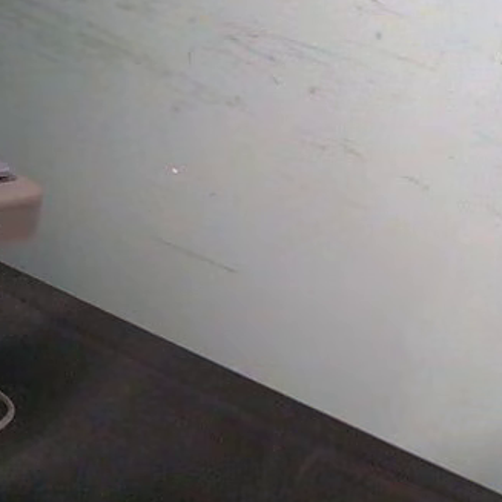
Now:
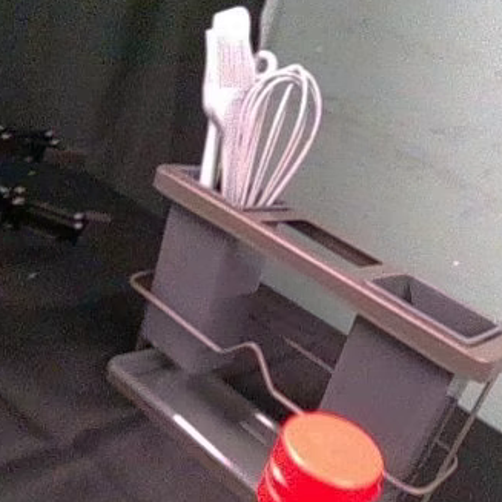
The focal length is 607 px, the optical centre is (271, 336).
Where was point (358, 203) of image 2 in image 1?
[51, 107]
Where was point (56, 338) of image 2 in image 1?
out of view
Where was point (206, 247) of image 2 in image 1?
out of view
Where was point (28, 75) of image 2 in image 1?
out of view
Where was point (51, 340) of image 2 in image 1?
out of view
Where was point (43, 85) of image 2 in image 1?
out of view
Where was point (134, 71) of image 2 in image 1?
out of view
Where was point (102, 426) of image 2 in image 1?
out of view
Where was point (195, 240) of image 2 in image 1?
out of view
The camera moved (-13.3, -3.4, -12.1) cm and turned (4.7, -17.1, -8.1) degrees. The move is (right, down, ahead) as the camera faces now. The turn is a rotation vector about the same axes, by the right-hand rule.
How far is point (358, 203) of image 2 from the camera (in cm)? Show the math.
Same point in image 1: (51, 107)
Lens distortion: small
Without the rotation = (51, 107) rotated by (-4.7, 17.1, 8.1) degrees = (272, 158)
Shift in x = 272 − 358 = -86 px
Pixels from centre = 272 − 271 = 1 px
Depth = (focal length × move right − pixels from centre × move ahead) / shift = (607 × (-13.3) − 1 × (-12.1)) / (-86) = (-8073.1 − (-12.1)) / (-86) = -8061 / (-86) = 93.7 cm
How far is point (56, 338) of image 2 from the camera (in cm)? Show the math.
Same point in image 1: out of view, so can't triangulate
Depth by eye ≈ 46.4 cm
